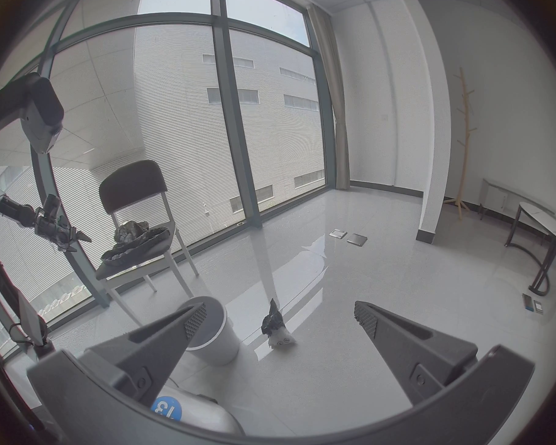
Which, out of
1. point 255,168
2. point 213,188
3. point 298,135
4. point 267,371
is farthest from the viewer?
point 298,135

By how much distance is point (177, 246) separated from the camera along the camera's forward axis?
121.2 centimetres

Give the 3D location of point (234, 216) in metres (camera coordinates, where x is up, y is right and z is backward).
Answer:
(0.064, -0.425, -1.526)

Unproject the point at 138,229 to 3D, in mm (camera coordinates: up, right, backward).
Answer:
(-29, -622, -559)

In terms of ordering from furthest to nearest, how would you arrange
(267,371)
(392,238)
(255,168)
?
(255,168)
(392,238)
(267,371)

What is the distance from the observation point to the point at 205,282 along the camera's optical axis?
93.6 cm

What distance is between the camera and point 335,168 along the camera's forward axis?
223.9cm

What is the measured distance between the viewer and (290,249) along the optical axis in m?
1.150

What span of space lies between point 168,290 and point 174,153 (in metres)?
0.993

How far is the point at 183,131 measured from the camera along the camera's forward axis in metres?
1.016

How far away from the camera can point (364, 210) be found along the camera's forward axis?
156.5cm

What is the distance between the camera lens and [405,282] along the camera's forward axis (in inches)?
27.12

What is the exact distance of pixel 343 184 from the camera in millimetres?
2251

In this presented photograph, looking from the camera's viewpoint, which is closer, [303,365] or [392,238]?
[303,365]

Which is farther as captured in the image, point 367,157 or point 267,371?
point 367,157

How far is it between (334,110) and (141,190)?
237.4 centimetres

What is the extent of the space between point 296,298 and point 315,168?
1.896 metres

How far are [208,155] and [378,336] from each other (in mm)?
1446

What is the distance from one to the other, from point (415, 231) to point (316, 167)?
1544 mm

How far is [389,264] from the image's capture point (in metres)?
0.846

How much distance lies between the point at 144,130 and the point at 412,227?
7.501ft

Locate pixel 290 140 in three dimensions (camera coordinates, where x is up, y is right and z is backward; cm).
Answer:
(97.0, 14.8, -175.5)

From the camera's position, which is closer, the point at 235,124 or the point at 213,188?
the point at 235,124
